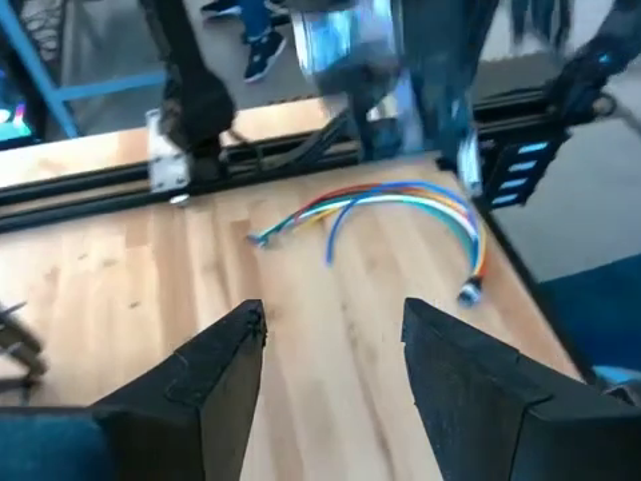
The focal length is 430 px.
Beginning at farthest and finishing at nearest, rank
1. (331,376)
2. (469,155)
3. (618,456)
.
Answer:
(469,155), (331,376), (618,456)

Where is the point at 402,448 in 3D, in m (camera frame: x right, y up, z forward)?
(0.083, -0.210, 0.439)

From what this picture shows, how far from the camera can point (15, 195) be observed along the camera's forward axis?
604 mm

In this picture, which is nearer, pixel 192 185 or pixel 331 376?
pixel 331 376

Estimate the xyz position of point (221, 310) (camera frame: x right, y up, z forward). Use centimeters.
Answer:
(-12.2, -8.6, 52.5)

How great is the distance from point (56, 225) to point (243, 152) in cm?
28.9

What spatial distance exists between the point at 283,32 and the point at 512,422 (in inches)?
99.91

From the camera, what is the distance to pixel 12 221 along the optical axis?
583 millimetres

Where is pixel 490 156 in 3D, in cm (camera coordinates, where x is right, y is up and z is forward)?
(28.3, 13.9, 73.4)

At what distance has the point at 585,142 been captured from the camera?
6.121ft

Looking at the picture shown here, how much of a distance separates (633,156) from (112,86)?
2.160 metres

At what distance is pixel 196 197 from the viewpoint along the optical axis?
632 millimetres

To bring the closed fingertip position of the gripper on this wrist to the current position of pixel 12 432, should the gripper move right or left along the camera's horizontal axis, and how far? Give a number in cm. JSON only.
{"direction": "left", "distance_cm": 3.0}

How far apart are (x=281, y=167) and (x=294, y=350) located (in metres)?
0.276

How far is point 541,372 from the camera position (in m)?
0.070

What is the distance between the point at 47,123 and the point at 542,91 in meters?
1.940

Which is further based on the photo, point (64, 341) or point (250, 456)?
point (64, 341)

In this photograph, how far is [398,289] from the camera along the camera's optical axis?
0.548 meters

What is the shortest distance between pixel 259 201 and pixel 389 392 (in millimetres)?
317

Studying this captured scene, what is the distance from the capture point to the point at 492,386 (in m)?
0.067

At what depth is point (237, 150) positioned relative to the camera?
660 millimetres

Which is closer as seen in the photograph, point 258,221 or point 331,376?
point 331,376

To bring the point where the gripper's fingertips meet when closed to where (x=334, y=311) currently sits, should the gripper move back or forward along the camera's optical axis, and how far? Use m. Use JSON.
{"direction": "forward", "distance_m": 0.418}

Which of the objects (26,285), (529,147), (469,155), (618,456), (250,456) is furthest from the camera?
(529,147)

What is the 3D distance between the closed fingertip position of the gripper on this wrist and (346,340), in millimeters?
409

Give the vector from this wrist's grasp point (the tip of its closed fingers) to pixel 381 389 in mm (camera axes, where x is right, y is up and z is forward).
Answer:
(61, -143, 364)

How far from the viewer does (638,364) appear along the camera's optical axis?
0.770 meters
